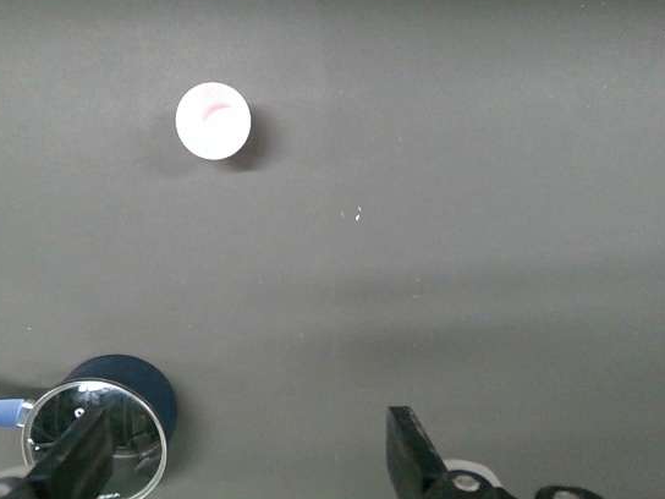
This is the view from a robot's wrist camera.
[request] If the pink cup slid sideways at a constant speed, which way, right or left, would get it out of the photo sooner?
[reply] left
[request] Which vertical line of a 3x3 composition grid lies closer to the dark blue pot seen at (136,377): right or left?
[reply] left
